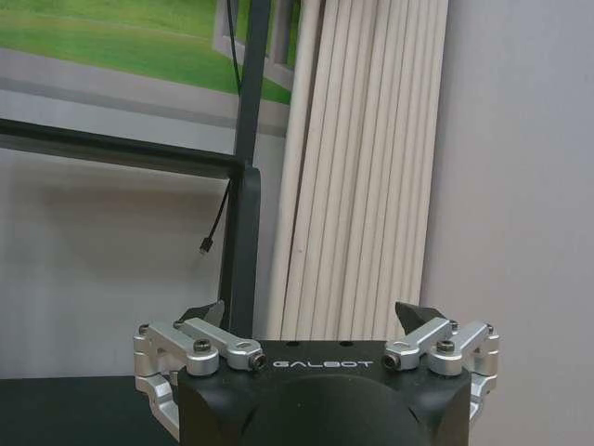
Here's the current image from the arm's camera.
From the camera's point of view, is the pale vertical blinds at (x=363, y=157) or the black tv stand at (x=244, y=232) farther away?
The pale vertical blinds.
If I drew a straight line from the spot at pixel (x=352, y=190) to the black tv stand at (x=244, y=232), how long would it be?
~30.3 centimetres.
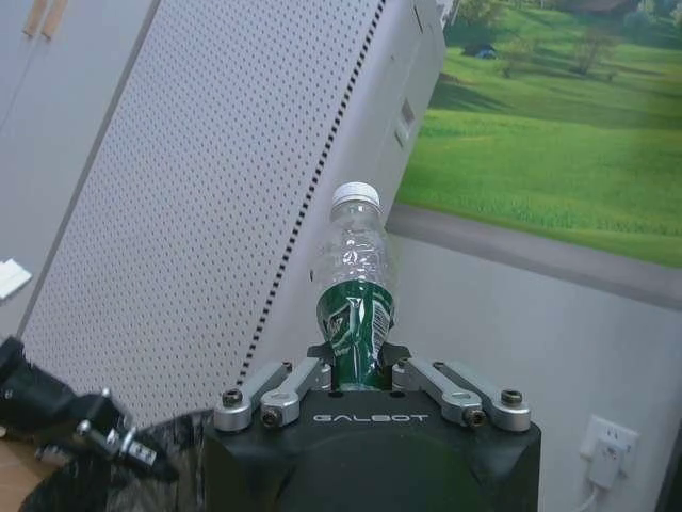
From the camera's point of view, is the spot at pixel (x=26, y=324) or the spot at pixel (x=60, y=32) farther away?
The spot at pixel (x=60, y=32).
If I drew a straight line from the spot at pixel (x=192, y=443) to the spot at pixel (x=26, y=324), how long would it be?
~72.1 centimetres.
